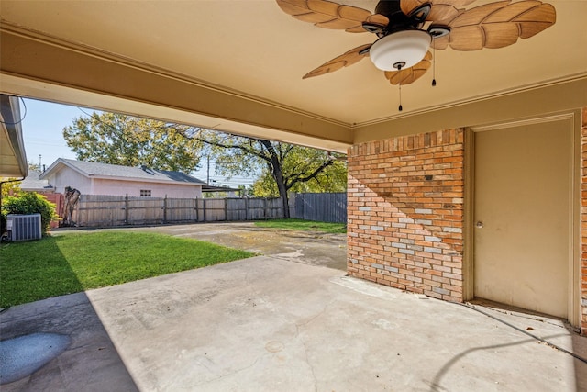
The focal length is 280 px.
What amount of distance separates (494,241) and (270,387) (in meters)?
2.94

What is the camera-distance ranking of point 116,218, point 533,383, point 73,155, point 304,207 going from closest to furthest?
point 533,383
point 116,218
point 304,207
point 73,155

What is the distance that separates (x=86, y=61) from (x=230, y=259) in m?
4.17

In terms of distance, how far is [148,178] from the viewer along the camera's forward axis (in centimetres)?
1574

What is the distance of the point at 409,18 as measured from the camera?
55.7 inches

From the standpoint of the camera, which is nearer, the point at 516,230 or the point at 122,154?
the point at 516,230

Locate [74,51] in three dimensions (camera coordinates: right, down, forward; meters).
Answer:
(-1.65, -1.09, 2.11)

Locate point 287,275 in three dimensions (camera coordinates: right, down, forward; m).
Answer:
(-0.09, 1.26, 4.39)

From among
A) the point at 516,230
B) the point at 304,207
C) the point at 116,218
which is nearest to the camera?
the point at 516,230

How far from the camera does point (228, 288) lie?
3799 millimetres

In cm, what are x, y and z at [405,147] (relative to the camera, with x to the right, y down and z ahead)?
(150, -65, 371)

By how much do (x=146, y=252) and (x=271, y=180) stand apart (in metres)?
13.0

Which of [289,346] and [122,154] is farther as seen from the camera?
[122,154]

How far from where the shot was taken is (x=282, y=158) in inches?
641

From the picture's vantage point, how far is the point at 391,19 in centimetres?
146

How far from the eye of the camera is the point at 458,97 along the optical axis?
313 centimetres

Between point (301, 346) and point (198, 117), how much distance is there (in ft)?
7.90

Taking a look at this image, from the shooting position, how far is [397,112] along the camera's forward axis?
3672 mm

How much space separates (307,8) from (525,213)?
10.4 feet

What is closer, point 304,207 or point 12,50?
point 12,50

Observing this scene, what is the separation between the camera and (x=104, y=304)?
10.7 feet

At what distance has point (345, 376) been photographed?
192 centimetres

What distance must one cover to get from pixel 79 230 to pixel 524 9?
12673 millimetres
